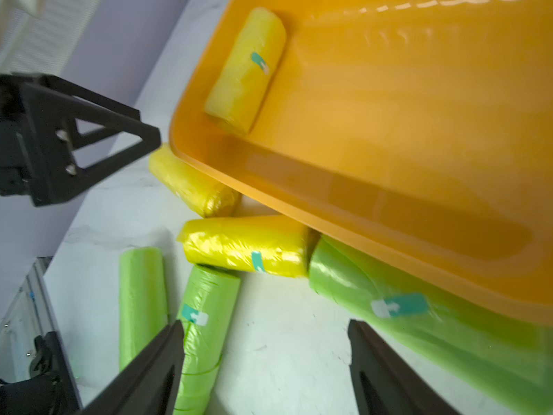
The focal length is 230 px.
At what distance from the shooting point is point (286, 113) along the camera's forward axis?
282 mm

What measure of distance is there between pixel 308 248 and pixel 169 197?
0.818 ft

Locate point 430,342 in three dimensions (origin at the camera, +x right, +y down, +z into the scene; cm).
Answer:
(8.4, 7.0, 13.5)

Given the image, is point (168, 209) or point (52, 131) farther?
point (168, 209)

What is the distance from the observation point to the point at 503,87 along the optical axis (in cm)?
19.0

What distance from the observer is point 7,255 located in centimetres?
46.2

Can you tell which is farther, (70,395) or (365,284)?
(70,395)

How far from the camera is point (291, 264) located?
185mm

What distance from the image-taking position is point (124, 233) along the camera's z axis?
1.218ft

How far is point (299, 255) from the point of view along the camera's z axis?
182 mm

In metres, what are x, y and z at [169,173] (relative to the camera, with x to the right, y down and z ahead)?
(-0.134, -0.039, 0.283)

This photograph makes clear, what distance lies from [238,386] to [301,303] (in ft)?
0.313

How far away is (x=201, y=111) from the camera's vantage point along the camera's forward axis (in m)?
0.291

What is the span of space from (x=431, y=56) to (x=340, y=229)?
0.631 ft

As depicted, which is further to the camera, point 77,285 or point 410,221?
point 77,285

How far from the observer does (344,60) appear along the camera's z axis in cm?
26.4

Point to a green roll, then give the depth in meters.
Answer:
(401, 316), 0.141 meters

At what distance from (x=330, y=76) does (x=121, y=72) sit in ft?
1.603
